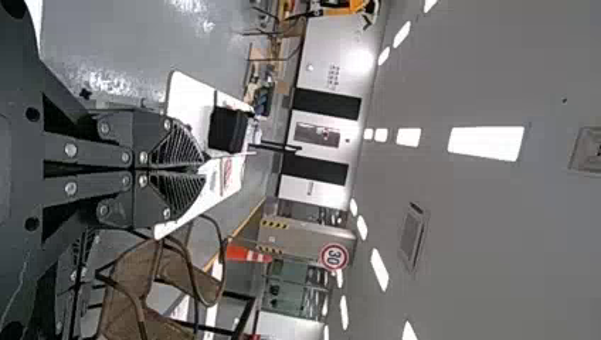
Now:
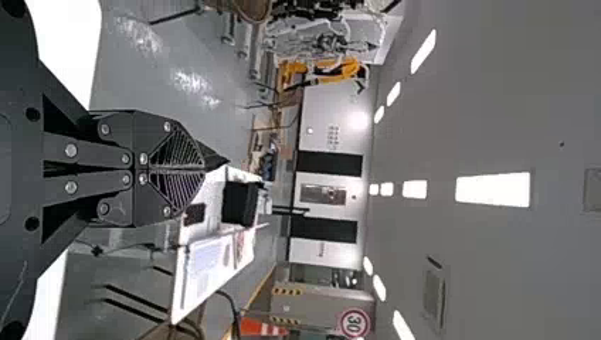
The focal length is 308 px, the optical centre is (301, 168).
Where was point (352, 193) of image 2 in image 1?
[346, 136]
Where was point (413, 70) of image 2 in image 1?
[426, 8]
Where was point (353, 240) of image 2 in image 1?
[342, 182]
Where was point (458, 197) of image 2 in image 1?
[450, 147]
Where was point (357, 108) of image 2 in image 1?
[362, 47]
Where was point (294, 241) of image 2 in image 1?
[284, 178]
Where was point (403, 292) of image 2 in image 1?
[383, 233]
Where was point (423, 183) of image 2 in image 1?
[417, 131]
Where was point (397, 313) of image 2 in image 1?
[375, 251]
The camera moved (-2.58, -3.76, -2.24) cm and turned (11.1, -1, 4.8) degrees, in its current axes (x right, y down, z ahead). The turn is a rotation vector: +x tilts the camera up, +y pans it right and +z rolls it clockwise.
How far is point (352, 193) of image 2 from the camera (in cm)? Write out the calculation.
Match in image 1: (346, 136)
Lens distortion: small
Without the rotation = (346, 136) rotated by (-11.1, 1, -4.8) degrees = (351, 192)
Disparity in x = 351 − 352 = -1 px, too small to triangulate
Depth ≈ 838.9 cm
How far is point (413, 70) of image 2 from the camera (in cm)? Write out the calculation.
Match in image 1: (426, 8)
Lens distortion: small
Without the rotation = (426, 8) rotated by (-11.1, 1, -4.8) degrees = (412, 68)
Disparity in y = 68 − 70 = -2 px, too small to triangulate
Depth ≈ 559.8 cm
